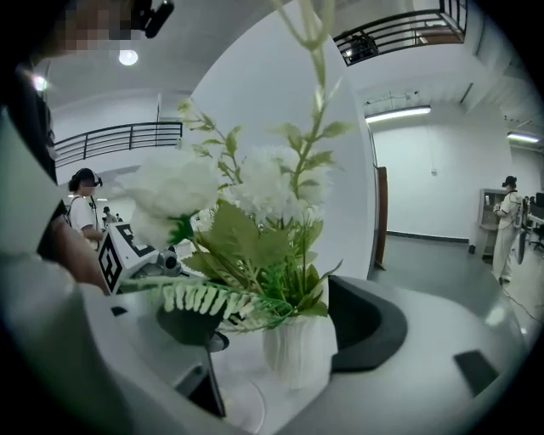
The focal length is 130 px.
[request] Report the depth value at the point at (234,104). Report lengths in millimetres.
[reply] 612 millimetres.
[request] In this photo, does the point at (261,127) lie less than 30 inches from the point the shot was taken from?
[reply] Yep.
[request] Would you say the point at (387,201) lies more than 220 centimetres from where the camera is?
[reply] Nope.
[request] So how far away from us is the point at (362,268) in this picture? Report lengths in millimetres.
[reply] 289 millimetres.
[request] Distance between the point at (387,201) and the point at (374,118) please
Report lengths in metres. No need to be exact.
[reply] 1.69 metres.
